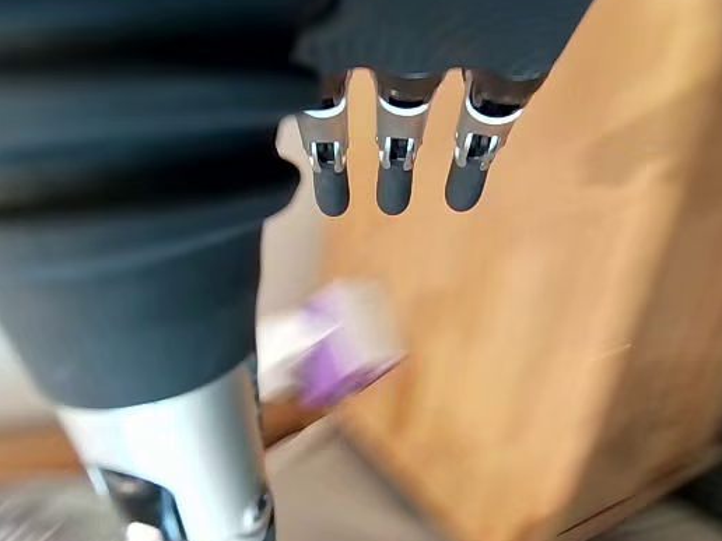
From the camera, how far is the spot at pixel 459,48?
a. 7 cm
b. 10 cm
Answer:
a. 7 cm
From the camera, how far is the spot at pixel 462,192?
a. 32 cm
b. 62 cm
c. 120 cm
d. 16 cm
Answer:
d. 16 cm
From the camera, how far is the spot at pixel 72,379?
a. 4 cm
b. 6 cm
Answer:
b. 6 cm
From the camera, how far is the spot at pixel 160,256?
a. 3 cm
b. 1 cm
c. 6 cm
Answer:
c. 6 cm
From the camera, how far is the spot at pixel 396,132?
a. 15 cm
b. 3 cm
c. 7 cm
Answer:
a. 15 cm
